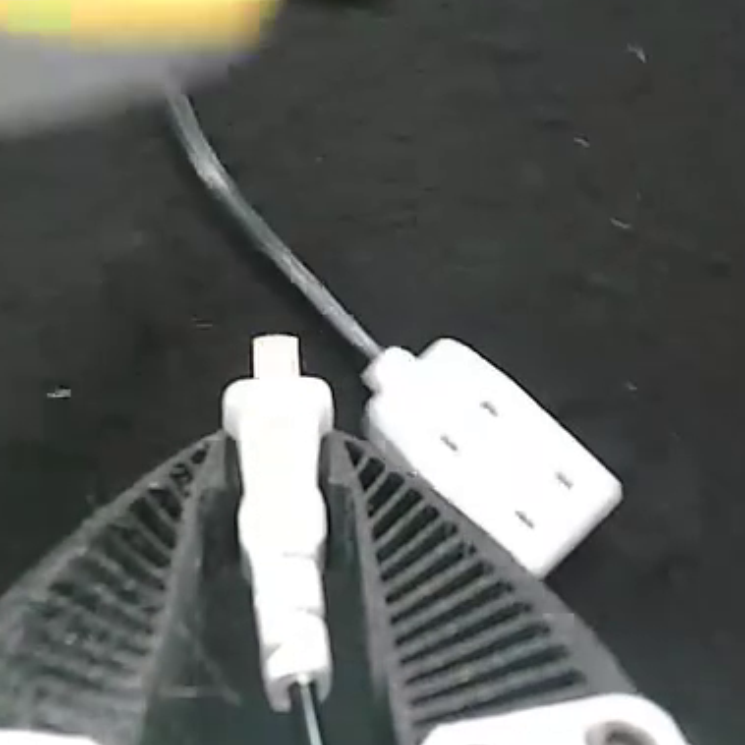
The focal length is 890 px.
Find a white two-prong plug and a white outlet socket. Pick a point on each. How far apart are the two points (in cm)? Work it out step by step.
White two-prong plug: pixel (278, 486), depth ~ 12.3 cm
White outlet socket: pixel (496, 445), depth ~ 18.3 cm
Difference across the image ~ 4.0 cm
Depth difference = 18.3 - 12.3 = 6.0 cm
Total distance = sqrt(difference across the image**2 + depth difference**2) = sqrt(4.0**2 + 6.0**2) = 7.2 cm
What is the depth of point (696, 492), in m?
0.205
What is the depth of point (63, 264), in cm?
21.3
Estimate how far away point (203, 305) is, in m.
0.212
